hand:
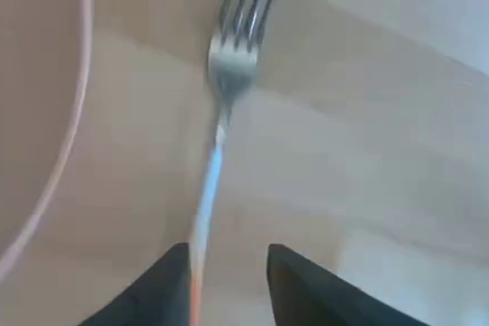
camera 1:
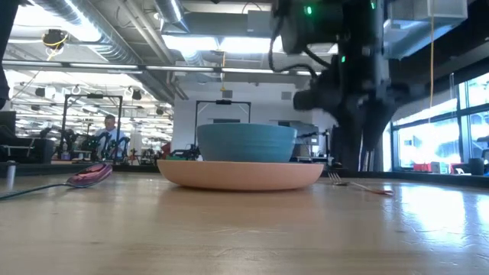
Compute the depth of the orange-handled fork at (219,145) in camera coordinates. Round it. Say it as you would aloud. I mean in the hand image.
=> Seventeen centimetres
